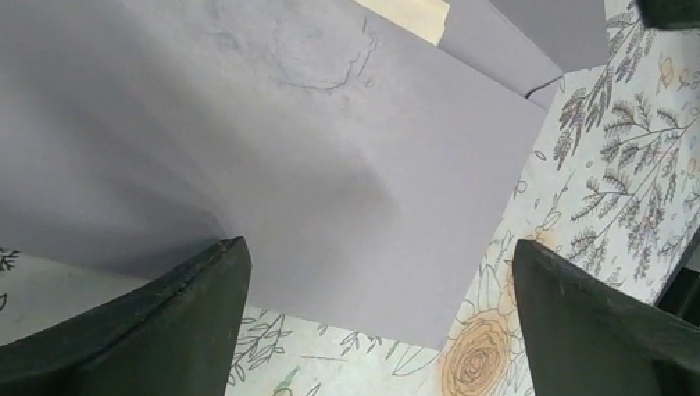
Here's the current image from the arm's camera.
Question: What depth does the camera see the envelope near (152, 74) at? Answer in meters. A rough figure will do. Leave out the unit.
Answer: 0.13

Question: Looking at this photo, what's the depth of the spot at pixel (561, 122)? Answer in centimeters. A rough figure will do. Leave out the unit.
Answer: 23

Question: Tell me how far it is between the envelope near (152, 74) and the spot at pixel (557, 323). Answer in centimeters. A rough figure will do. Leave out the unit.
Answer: 10

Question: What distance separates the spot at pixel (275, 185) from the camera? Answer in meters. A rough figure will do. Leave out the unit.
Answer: 0.16

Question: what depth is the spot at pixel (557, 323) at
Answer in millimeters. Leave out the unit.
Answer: 109

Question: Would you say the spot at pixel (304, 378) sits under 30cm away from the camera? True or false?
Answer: True.

